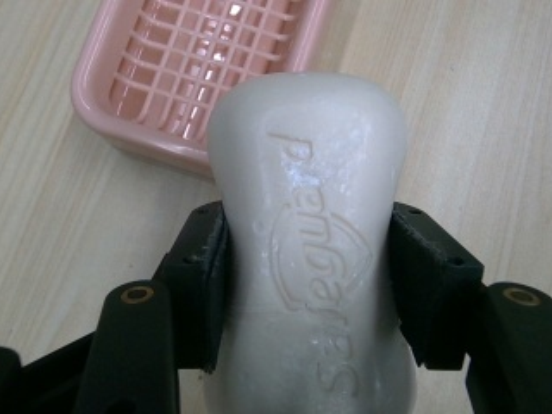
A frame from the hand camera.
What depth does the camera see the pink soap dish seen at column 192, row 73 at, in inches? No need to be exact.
6 in

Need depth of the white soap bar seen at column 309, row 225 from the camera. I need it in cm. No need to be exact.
7 cm

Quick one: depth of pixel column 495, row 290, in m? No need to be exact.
0.07 m

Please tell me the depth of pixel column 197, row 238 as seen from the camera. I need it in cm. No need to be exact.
8 cm

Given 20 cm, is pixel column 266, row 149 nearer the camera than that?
yes

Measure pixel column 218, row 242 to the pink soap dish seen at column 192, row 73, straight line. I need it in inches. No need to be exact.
4 in

